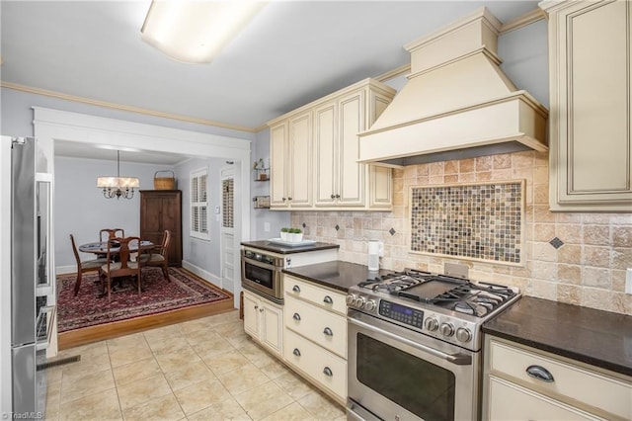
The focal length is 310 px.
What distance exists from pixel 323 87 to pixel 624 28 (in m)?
1.98

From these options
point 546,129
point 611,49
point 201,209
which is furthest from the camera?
point 201,209

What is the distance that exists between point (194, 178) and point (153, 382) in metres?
4.66

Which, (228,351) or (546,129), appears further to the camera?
(228,351)

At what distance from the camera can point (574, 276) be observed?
1649mm

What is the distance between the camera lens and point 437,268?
224 cm

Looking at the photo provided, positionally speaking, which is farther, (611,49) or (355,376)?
(355,376)

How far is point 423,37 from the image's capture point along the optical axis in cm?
197

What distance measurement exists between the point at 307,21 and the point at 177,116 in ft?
7.63

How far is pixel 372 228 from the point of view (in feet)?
8.85

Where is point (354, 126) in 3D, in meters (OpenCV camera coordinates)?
(0.30, -0.66, 2.41)

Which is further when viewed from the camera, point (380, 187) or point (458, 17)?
point (380, 187)

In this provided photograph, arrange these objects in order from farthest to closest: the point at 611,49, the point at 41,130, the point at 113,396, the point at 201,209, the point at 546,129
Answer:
the point at 201,209, the point at 41,130, the point at 113,396, the point at 546,129, the point at 611,49

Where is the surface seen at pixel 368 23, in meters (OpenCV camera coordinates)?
(0.32, -1.12, 1.84)

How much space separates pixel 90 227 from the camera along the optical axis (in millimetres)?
6699

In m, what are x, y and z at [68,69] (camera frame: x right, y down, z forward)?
(-1.94, -1.10, 2.41)

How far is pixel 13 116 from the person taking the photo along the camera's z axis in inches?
107

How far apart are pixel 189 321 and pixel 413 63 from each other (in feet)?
12.0

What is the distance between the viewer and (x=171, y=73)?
2494 mm

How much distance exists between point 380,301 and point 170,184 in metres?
6.43

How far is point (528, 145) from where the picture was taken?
5.21 feet

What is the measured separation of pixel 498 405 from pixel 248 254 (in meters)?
2.34

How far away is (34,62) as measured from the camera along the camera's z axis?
2.30 meters
